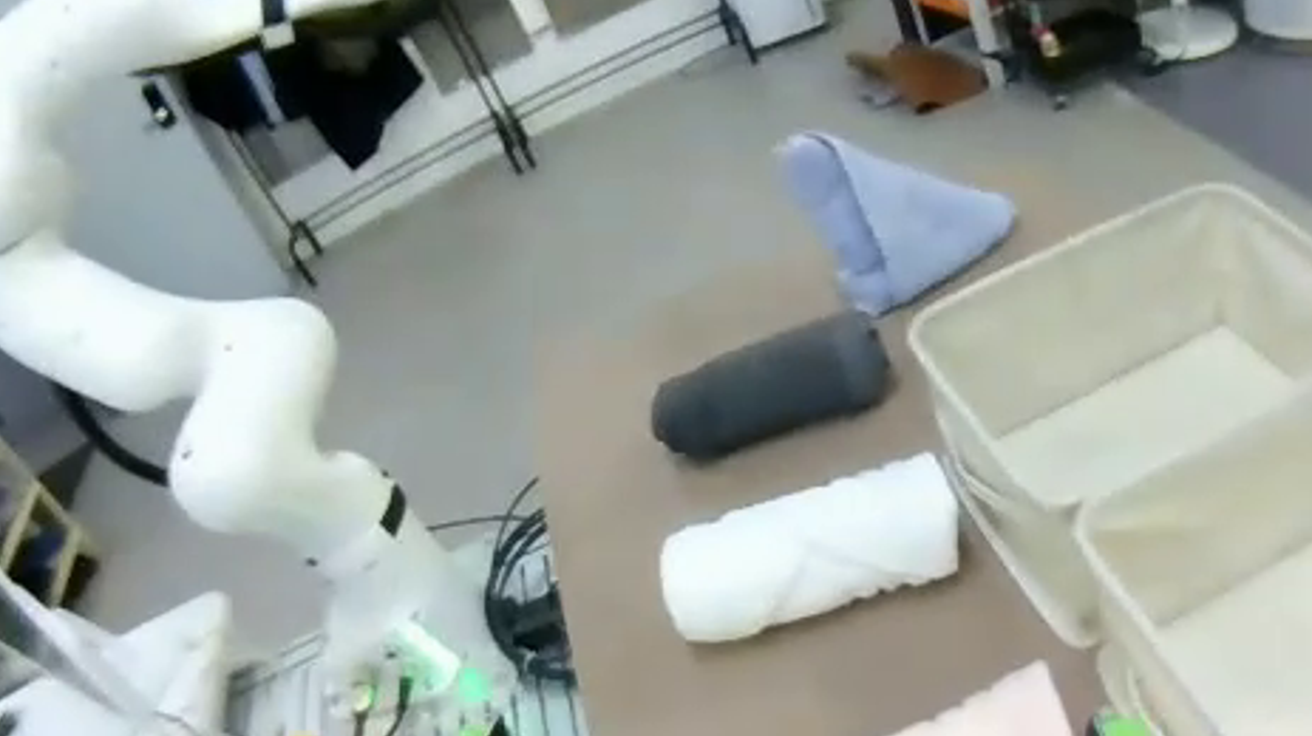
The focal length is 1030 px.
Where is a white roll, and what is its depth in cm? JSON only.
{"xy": [792, 556], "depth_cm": 69.6}
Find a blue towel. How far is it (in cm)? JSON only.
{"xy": [899, 227], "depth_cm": 92.9}
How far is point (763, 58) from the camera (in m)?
3.906
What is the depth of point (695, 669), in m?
0.741
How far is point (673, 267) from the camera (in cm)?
294.4
